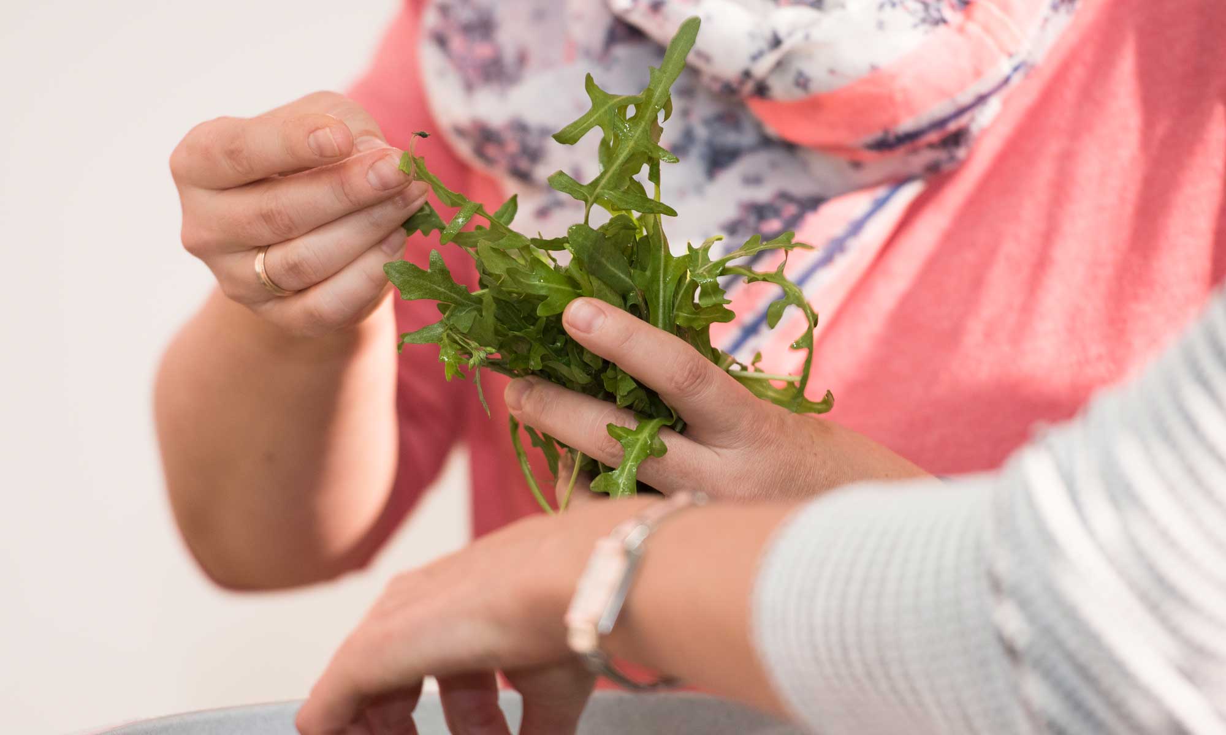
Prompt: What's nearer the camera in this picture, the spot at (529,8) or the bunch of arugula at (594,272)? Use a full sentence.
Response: Weighing the spot at (529,8) against the bunch of arugula at (594,272) for camera distance, the nearer is the bunch of arugula at (594,272).

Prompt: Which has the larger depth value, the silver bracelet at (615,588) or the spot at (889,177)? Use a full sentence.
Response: Seen from the camera, of the silver bracelet at (615,588) and the spot at (889,177) the further one is the spot at (889,177).

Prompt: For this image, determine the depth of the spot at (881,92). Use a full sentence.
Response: From the lens, the spot at (881,92) is about 29.6 in away.

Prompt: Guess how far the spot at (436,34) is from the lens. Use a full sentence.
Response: The camera sees the spot at (436,34) at a depth of 32.5 in.

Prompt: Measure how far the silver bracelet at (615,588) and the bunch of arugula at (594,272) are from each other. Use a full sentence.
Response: A string stretched from the silver bracelet at (615,588) to the bunch of arugula at (594,272) would measure 6.7 in.

